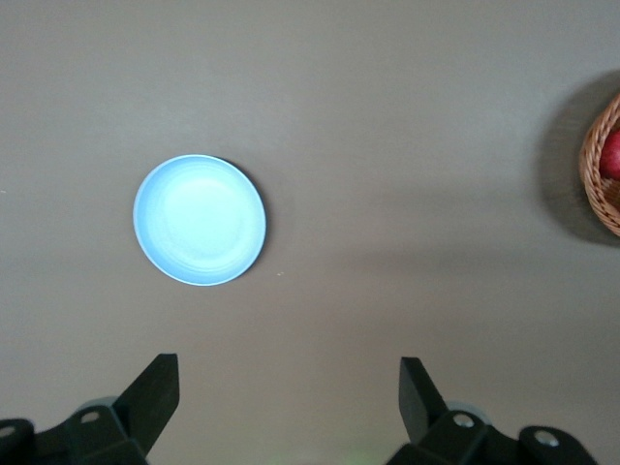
Input: What's the distance from my viewpoint to the surface at 260,349?
Output: 62.5 cm.
Input: What's the distance from my viewpoint to the surface at 12,286?
Output: 62.0 cm.
Input: What's the distance from my viewpoint to the surface at 105,369?
Output: 64.6 cm.
Input: What's the distance from my viewpoint to the surface at 350,289?
Output: 59.7 cm.
